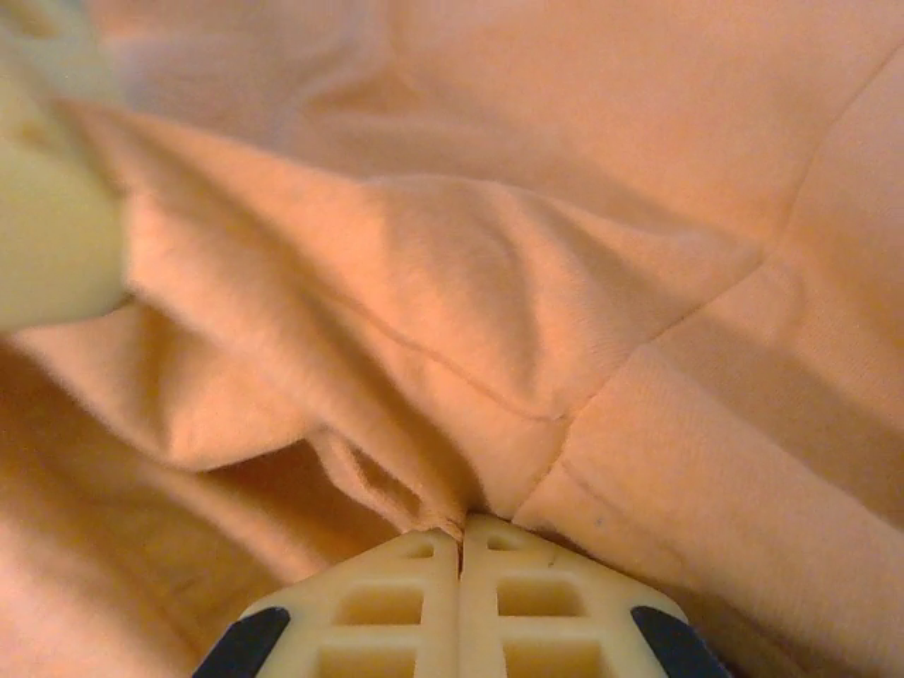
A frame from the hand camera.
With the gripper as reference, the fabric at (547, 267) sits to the right.
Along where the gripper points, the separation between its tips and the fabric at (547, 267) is 0.01 metres.
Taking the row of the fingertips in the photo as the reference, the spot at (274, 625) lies below it.
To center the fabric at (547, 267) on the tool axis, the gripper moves 0.01 metres to the right and 0.05 metres up.
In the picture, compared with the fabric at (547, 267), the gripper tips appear lower.
